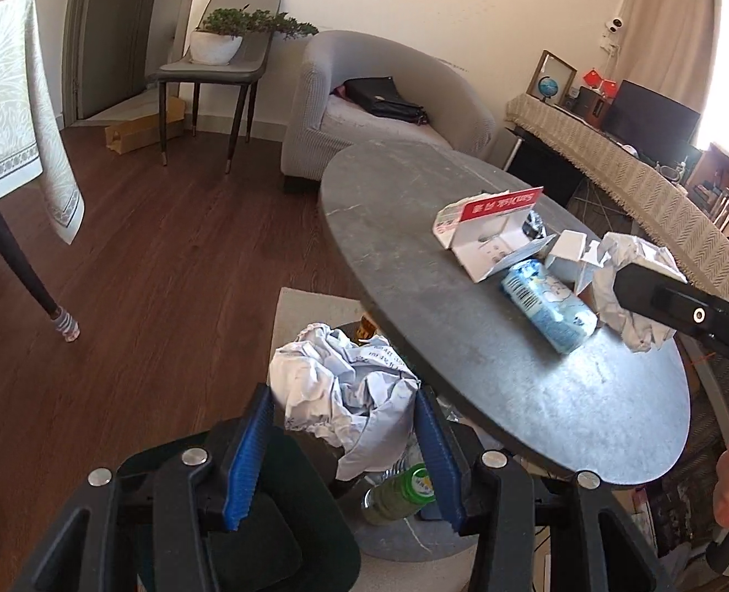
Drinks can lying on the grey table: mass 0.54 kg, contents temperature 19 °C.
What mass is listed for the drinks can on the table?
0.54 kg
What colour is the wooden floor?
Dark reddish brown
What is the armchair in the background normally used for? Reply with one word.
Sitting
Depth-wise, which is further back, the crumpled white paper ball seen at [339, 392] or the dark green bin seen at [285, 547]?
the dark green bin
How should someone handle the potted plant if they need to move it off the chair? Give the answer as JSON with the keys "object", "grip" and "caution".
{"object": "potted plant", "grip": "hold the pot with both hands", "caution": "keep it upright and avoid snagging the leaves"}
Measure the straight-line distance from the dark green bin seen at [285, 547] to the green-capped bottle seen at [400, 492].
28.9 cm
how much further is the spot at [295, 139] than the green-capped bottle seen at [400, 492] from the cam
71.7 cm
